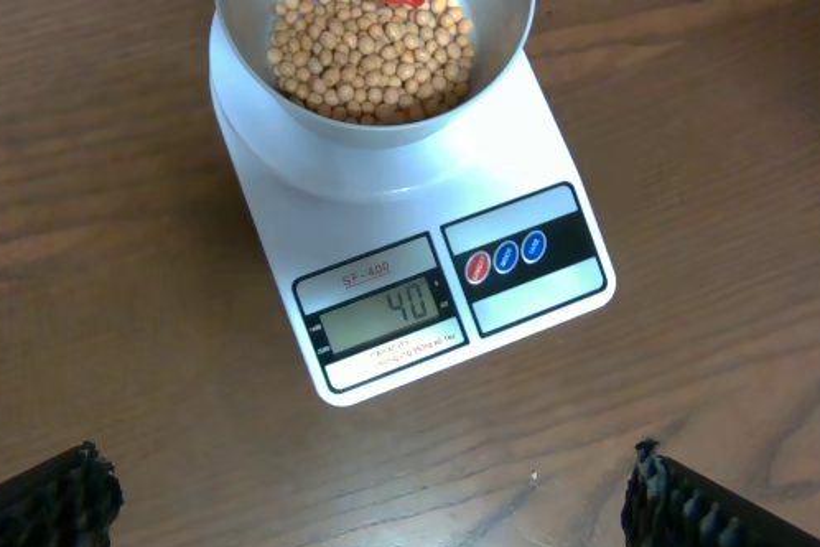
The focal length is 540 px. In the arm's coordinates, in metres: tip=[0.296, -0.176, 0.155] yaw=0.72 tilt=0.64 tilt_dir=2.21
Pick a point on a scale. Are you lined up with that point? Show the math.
Scale: at (535, 271)
Spot straight below the gripper: (354, 428)
Error right in the image ≈ 0.086 m
Error up in the image ≈ 0.075 m
Image right, in the arm's axes = (cos(yaw), sin(yaw)) = (cos(0.72), sin(0.72)) = (0.752, 0.659)
Image up, in the arm's axes = (-sin(yaw), cos(yaw)) = (-0.659, 0.752)
Move = error right × image right + error up × image up = 0.086 × (0.752, 0.659) + 0.075 × (-0.659, 0.752) = (0.015, 0.113) m
New position = tip + move = (0.296, -0.176) + (0.015, 0.113) = (0.311, -0.063) m
Length of the move = √(0.015² + 0.113²) = 0.114 m
Lined up (within 0.02 m)? 0.114 ≥ 0.02, so no
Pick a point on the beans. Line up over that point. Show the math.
Beans: at (371, 60)
Spot straight below the gripper: (354, 428)
Error right in the image ≈ 0.004 m
Error up in the image ≈ 0.155 m
Image right, in the arm's axes = (cos(yaw), sin(yaw)) = (cos(0.72), sin(0.72)) = (0.752, 0.659)
Image up, in the arm's axes = (-sin(yaw), cos(yaw)) = (-0.659, 0.752)
Move = error right × image right + error up × image up = 0.004 × (0.752, 0.659) + 0.155 × (-0.659, 0.752) = (-0.099, 0.119) m
New position = tip + move = (0.296, -0.176) + (-0.099, 0.119) = (0.197, -0.057) m
Length of the move = √((-0.099)² + 0.119²) = 0.155 m
Lined up before moving (within 0.02 m)? 0.155 ≥ 0.02, so no
